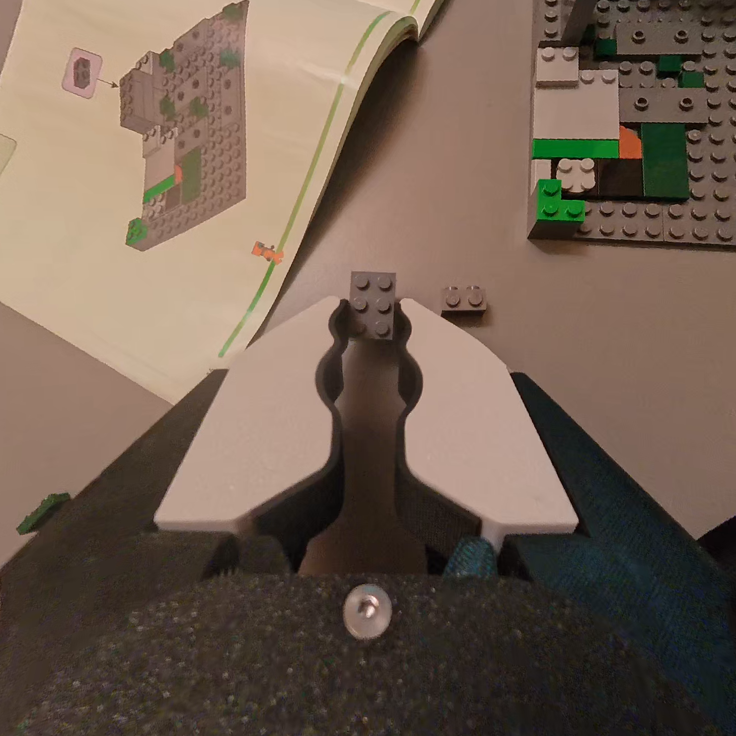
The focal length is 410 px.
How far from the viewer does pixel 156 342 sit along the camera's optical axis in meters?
0.166

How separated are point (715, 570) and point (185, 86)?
0.852ft

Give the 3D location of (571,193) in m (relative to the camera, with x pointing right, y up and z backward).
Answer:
(0.078, 0.068, -0.149)

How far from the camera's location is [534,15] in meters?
0.164

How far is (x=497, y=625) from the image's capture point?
0.051 meters

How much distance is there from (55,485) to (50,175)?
138 millimetres

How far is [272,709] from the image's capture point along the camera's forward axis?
45 mm

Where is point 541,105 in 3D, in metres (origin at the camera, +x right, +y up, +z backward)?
(0.071, 0.108, -0.155)

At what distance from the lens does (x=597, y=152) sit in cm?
15.0

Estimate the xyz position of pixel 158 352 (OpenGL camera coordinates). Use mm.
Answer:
(-84, 8, -165)

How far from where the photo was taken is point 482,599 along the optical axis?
53mm

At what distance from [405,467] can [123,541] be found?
0.045m

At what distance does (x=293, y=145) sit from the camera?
159 mm

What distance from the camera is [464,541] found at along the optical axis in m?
0.062

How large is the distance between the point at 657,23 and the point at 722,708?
225mm

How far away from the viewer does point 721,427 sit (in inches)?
5.44

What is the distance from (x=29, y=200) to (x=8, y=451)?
11.2 centimetres

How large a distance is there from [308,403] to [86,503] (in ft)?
0.130
